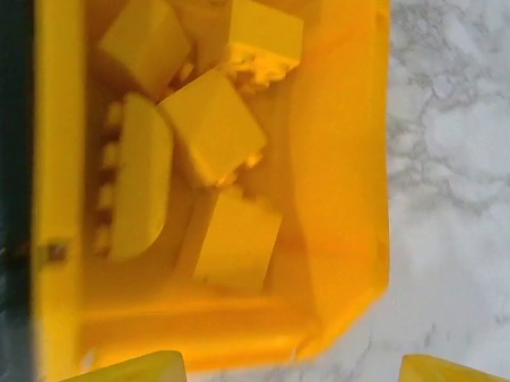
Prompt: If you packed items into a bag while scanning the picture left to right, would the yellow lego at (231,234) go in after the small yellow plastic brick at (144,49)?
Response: Yes

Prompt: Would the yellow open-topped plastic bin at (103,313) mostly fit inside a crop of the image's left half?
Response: Yes

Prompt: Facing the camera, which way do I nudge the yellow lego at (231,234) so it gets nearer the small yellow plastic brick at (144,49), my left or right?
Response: Right

